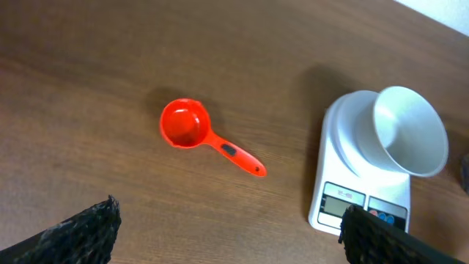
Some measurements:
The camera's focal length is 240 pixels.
If the goal is to get the cup farther from the photo's vertical midline, should I tap its left or right side?
Answer: Left
Should someone behind the camera, looking the same way, grab the cup with their right or left hand if they want to reach across their body?
Answer: Left
